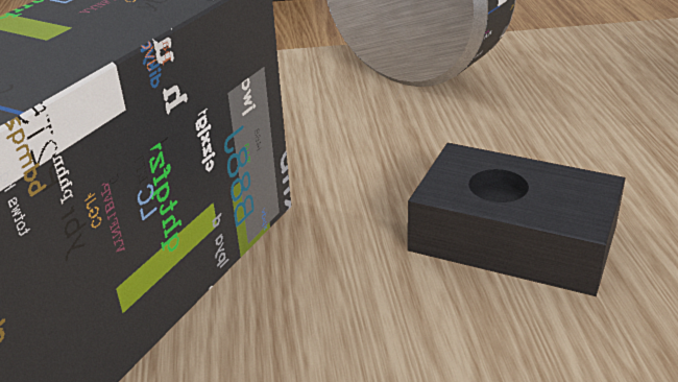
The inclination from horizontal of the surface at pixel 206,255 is 90°.
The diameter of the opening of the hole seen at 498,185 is 2 cm.
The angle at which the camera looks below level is 34°.
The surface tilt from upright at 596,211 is 90°.
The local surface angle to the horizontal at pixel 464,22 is 90°.
